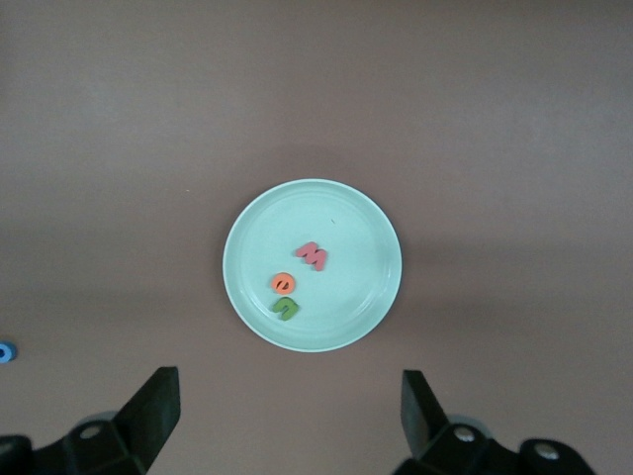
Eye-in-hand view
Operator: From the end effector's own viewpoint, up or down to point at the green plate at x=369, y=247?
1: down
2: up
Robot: 2: up
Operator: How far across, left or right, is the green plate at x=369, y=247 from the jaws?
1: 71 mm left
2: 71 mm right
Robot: 2: 71 mm right
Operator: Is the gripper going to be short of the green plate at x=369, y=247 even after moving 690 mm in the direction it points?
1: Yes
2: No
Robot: 2: No
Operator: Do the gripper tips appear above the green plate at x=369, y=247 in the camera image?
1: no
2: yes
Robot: 1: no
